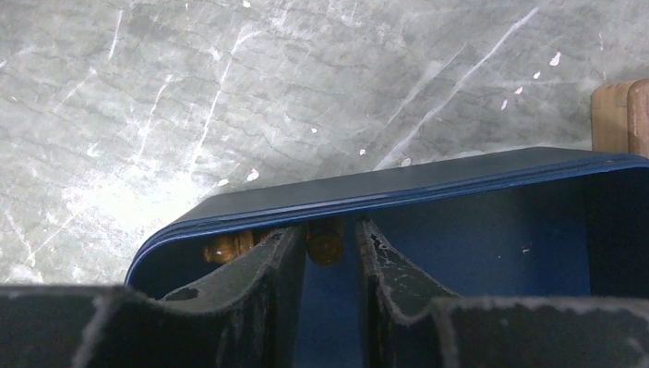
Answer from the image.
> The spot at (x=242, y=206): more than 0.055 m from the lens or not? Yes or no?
Yes.
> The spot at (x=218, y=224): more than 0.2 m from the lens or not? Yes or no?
No.
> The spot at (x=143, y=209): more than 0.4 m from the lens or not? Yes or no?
No.
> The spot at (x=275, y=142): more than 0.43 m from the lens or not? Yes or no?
No.
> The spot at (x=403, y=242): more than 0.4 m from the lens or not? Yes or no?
No.
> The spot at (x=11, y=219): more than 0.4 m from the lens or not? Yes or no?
No.
